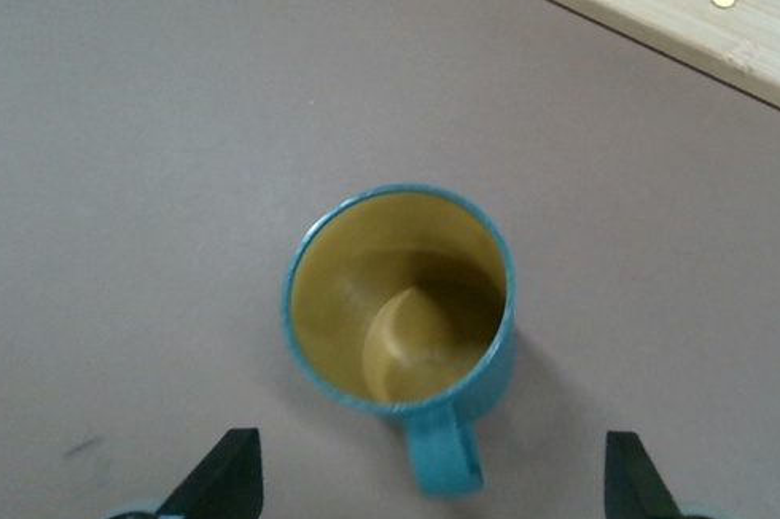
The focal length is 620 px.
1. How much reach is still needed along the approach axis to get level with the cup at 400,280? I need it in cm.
14.2 centimetres.
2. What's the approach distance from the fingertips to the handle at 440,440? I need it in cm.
3.8 centimetres.
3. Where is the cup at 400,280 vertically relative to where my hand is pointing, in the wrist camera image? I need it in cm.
Up by 2.8 centimetres.
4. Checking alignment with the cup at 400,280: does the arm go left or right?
Left.
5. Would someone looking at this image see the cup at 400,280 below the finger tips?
No.
